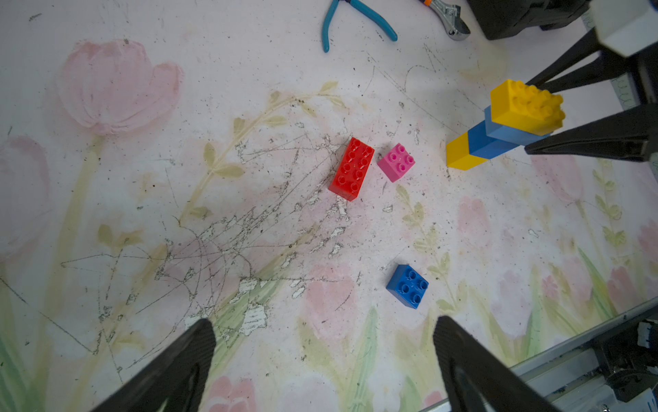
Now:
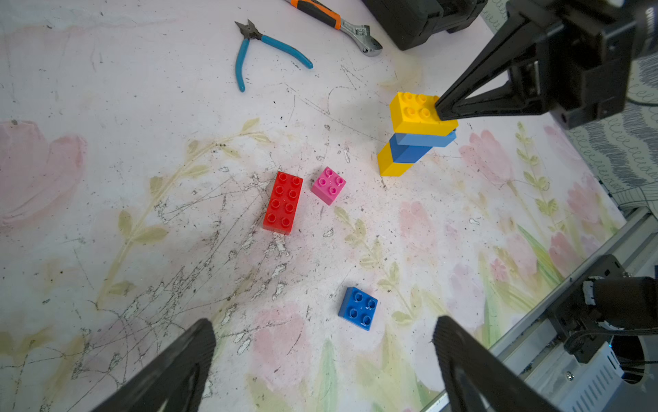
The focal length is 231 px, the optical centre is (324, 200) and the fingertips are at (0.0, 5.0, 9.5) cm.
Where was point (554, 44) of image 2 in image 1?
out of view
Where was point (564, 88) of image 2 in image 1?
out of view
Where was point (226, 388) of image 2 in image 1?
[278, 324]
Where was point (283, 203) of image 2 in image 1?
[353, 169]
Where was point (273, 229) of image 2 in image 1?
[339, 192]
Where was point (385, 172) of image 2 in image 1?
[454, 163]
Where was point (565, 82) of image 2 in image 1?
out of view
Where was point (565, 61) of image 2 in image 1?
out of view
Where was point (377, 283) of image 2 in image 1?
[427, 268]
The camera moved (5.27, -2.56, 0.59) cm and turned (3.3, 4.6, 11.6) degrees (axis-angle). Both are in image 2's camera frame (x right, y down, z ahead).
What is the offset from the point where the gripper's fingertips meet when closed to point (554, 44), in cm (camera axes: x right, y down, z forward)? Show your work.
Match in image 1: out of view, so can't triangulate
Depth by eye ≈ 15.7 cm
Right of the camera ≈ 15.7 cm
Down from the camera ≈ -9.9 cm
From the fingertips = (right, down, depth) − fingertips = (15.7, -9.9, 15.7) − (0.0, 5.0, 9.5) = (15.7, -14.9, 6.2) cm
Between the fingers? no
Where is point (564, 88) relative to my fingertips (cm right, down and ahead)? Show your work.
Match in image 1: out of view, so can't triangulate
Depth by eye ≈ 17.1 cm
Right of the camera ≈ 17.9 cm
Down from the camera ≈ -7.8 cm
From the fingertips = (right, down, depth) − fingertips = (17.9, -7.8, 17.1) − (0.0, 5.0, 9.5) = (17.9, -12.8, 7.6) cm
Between the fingers? no
